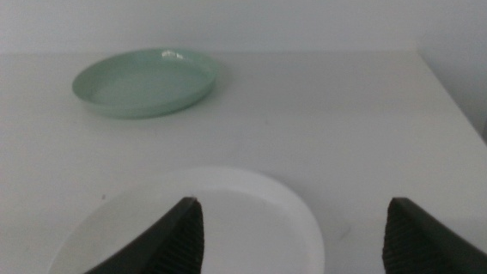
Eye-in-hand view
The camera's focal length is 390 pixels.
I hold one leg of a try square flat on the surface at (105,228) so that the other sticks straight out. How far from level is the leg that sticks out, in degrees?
About 63 degrees.
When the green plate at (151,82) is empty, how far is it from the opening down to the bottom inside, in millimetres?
About 16mm.
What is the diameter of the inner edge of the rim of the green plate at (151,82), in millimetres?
About 175mm.
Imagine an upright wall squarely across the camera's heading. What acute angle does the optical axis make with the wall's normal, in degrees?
About 33 degrees.
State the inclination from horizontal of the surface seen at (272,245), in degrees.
About 1 degree.
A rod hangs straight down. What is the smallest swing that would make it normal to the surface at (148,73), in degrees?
About 1 degree.
